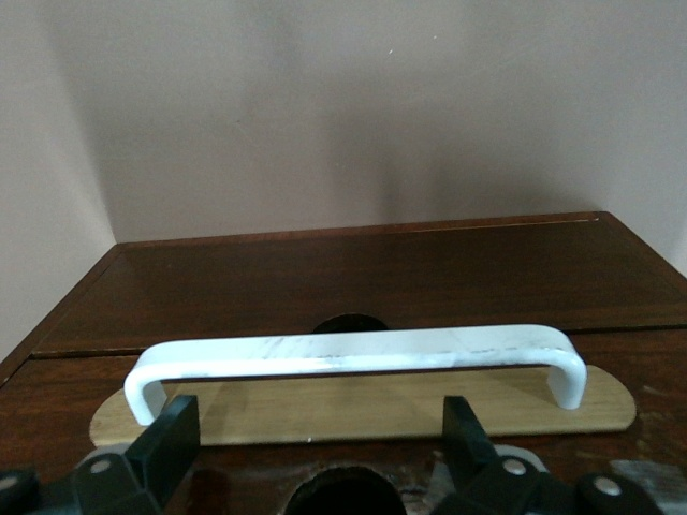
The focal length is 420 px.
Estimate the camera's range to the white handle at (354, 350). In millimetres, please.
~137 millimetres
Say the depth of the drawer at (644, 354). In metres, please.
~0.17 metres
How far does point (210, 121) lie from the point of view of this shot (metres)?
~0.26 metres
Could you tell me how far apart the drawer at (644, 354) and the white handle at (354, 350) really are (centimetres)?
~13 centimetres
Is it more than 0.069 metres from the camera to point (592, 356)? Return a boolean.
true
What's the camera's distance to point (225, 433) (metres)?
~0.15 metres
